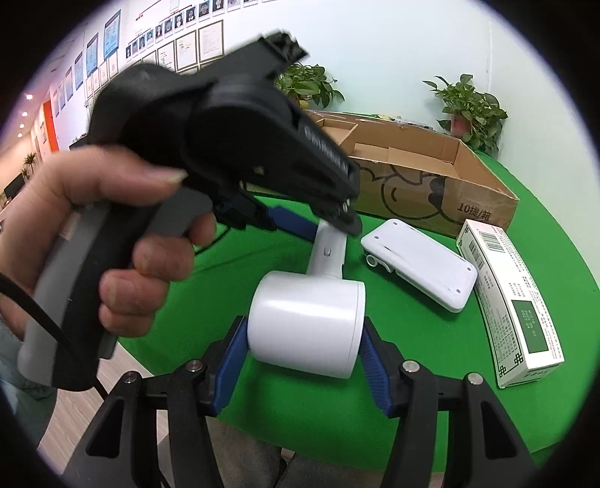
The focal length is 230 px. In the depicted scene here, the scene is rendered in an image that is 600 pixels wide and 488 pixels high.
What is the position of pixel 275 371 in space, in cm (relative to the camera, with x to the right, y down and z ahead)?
(-1.8, 7.3, 13.6)

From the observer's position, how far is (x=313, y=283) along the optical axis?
115 millimetres

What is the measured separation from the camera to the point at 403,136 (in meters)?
0.42

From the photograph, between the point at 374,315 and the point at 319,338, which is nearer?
the point at 319,338

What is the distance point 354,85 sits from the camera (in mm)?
891

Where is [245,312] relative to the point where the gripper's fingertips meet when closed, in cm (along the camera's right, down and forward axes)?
(-4.6, 0.6, 4.5)

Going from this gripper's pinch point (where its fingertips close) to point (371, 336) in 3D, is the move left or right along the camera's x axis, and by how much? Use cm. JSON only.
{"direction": "right", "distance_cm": 3.0}

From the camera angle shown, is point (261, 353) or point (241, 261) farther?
point (241, 261)

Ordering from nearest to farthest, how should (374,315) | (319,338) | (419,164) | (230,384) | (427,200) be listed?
(230,384) < (319,338) < (374,315) < (427,200) < (419,164)

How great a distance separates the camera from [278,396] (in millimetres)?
123

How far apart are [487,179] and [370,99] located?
0.95 m

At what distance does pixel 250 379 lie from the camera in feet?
0.44

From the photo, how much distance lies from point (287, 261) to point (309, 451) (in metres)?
0.16

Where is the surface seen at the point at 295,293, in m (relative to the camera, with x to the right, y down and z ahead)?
(-0.003, 0.017, 0.111)

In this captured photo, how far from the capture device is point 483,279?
15.5 centimetres

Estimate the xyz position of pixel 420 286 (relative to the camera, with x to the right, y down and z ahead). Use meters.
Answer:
(0.089, 0.021, 0.156)

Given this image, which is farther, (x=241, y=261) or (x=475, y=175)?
(x=475, y=175)

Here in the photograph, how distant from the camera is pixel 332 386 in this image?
12.4 centimetres

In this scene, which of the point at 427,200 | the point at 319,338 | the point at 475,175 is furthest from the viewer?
the point at 475,175

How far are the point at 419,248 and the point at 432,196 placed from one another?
0.239 feet

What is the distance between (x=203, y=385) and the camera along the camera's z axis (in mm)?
66

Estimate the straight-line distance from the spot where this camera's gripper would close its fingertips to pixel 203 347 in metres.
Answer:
0.08

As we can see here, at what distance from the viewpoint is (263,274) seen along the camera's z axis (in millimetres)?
202

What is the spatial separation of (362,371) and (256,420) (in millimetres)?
73

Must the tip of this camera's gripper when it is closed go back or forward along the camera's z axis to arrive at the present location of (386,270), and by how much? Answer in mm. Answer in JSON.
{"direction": "forward", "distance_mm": 61}

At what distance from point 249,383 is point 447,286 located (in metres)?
0.16

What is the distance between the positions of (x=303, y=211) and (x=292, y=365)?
0.18 metres
